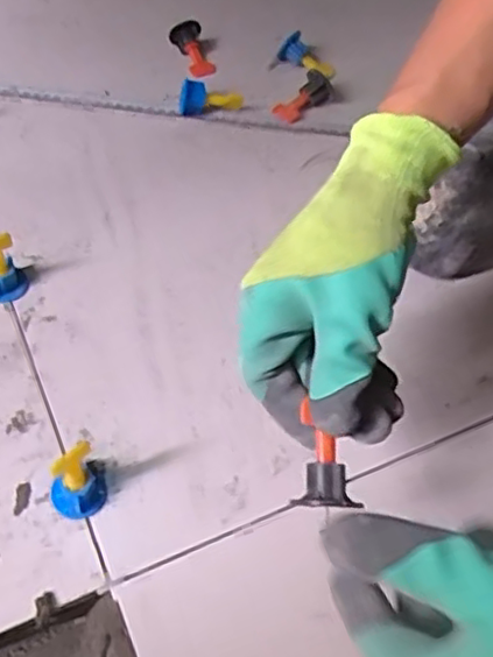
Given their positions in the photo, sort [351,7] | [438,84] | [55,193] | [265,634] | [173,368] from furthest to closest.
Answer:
1. [351,7]
2. [55,193]
3. [173,368]
4. [265,634]
5. [438,84]

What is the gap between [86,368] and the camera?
49.5 centimetres

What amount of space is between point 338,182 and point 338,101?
0.348 m

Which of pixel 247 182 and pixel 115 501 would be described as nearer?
pixel 115 501

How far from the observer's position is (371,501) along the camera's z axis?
1.531 feet

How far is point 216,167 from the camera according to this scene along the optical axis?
61.7cm

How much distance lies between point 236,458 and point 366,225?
19.0 cm

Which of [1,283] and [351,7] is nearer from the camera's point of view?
[1,283]

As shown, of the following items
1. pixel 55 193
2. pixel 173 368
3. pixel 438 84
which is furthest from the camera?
pixel 55 193

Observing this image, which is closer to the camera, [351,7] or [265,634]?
[265,634]

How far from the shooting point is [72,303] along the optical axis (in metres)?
0.522

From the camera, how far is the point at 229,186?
0.607m

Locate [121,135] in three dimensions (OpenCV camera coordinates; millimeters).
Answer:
(-109, -169, 615)

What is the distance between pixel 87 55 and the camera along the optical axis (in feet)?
2.368

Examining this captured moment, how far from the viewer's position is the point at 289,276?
0.349 metres

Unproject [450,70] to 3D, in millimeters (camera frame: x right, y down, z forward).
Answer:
(97, -124, 346)

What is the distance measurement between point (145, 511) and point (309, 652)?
0.390 ft

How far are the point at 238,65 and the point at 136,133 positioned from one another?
0.456 ft

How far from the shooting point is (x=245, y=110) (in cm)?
65.3

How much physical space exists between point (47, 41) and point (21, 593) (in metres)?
0.551

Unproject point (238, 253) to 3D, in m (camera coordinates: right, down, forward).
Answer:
(-0.007, -0.060, 0.571)

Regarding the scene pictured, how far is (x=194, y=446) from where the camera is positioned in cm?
46.9

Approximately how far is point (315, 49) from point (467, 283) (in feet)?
0.984
